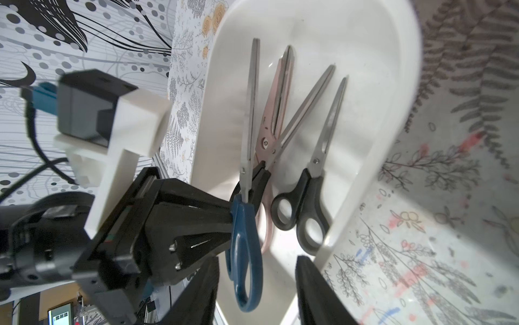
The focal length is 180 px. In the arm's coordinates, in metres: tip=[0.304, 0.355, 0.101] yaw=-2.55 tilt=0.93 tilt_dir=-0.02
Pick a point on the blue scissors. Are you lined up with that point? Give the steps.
Blue scissors: at (244, 254)
Spot straight below the gripper: (330, 230)
Gap right in the picture ≈ -0.028 m
Gap up in the picture ≈ -0.008 m
Picture right, in the arm's axes = (cos(yaw), sin(yaw)) = (cos(-2.55), sin(-2.55)) = (-0.830, -0.558)
Picture up, in the arm's axes = (-sin(yaw), cos(yaw)) = (0.558, -0.830)
Move = gap right × picture right + gap up × picture up = -0.028 × (-0.830, -0.558) + (-0.008) × (0.558, -0.830) = (0.019, 0.022) m
Target = tip + move = (0.304, 0.355) + (0.019, 0.022) = (0.323, 0.377) m
Length of the move = √(0.019² + 0.022²) = 0.029 m
Lined up (within 0.02 m)? 0.029 ≥ 0.02, so no
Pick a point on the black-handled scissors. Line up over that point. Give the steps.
Black-handled scissors: at (303, 199)
Spot straight below the gripper: (330, 230)
Gap right in the picture ≈ -0.024 m
Gap up in the picture ≈ 0.021 m
Picture right, in the arm's axes = (cos(yaw), sin(yaw)) = (cos(-2.55), sin(-2.55)) = (-0.830, -0.558)
Picture up, in the arm's axes = (-sin(yaw), cos(yaw)) = (0.558, -0.830)
Move = gap right × picture right + gap up × picture up = -0.024 × (-0.830, -0.558) + 0.021 × (0.558, -0.830) = (0.032, -0.004) m
Target = tip + move = (0.304, 0.355) + (0.032, -0.004) = (0.336, 0.351) m
Length of the move = √(0.032² + (-0.004)²) = 0.032 m
Lined up already (within 0.02 m)? 0.032 ≥ 0.02, so no
